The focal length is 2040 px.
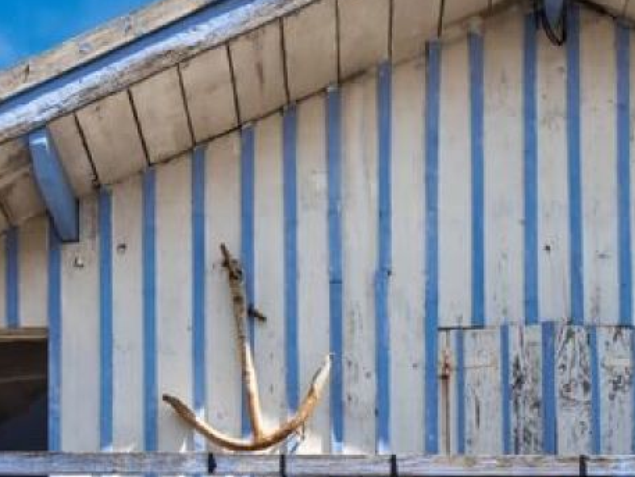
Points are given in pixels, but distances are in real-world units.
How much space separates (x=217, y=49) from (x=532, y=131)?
1.64 meters

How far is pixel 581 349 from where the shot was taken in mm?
9026

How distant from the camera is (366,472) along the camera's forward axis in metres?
7.25

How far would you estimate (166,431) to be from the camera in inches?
355

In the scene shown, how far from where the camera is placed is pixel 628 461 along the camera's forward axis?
7117mm

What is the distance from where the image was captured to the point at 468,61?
30.3 feet

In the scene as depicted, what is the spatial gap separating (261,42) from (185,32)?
41cm

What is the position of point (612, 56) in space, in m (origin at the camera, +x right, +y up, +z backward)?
(1.34, 0.83, -9.21)

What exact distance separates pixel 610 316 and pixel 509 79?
1.16m

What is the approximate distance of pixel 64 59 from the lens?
321 inches

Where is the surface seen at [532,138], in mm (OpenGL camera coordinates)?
(974, 452, -9181)

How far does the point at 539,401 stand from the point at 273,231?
1.40 m

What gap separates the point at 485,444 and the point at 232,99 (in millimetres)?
1877

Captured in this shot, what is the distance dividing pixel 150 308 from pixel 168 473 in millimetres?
1966

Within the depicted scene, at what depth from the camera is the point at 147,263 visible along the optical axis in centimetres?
909

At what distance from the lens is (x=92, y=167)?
889cm

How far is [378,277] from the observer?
909 cm

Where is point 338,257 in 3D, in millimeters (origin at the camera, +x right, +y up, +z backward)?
(93, -86, -9109)
